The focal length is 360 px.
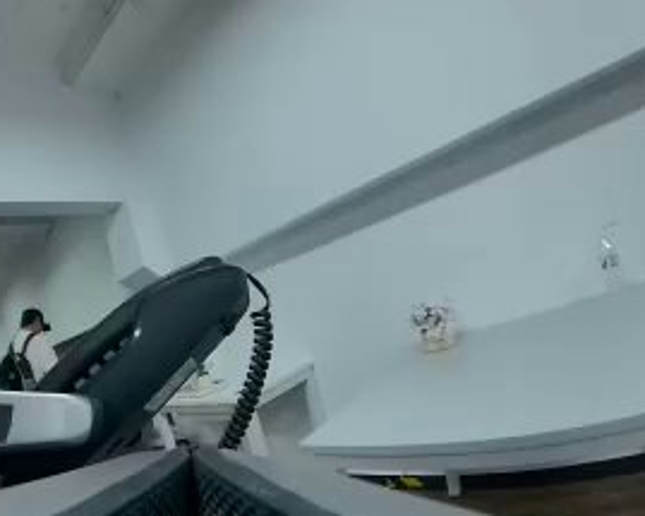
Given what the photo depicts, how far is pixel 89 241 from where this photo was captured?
266.1 centimetres

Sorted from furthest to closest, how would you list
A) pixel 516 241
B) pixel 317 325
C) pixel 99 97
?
1. pixel 99 97
2. pixel 317 325
3. pixel 516 241

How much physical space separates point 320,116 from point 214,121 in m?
0.63

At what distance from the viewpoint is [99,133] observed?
6.591 feet

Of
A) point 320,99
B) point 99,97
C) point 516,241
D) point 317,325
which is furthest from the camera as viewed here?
point 99,97

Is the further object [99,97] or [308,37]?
[99,97]

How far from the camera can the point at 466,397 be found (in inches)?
32.69

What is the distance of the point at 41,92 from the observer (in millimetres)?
1705

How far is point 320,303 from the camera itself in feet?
5.90

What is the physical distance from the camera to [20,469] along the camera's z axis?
12.4 cm

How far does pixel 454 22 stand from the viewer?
1.26 meters

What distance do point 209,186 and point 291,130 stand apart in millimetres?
572

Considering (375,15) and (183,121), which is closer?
(375,15)

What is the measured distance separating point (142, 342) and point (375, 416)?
2.699 ft

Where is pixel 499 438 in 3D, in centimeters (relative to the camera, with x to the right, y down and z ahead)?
(31.8, 29.8, 59.9)

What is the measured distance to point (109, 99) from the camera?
7.091 feet

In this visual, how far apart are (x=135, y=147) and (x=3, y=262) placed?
134.69 inches

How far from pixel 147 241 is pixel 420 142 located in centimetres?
161.0

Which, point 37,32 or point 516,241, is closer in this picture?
point 516,241

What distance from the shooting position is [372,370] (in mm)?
1690

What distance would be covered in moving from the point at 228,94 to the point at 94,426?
190.7cm

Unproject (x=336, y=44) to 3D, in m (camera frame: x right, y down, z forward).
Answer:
(0.104, -0.908, 1.477)

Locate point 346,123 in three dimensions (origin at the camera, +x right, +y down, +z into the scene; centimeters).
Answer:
(11.6, -55.2, 150.2)
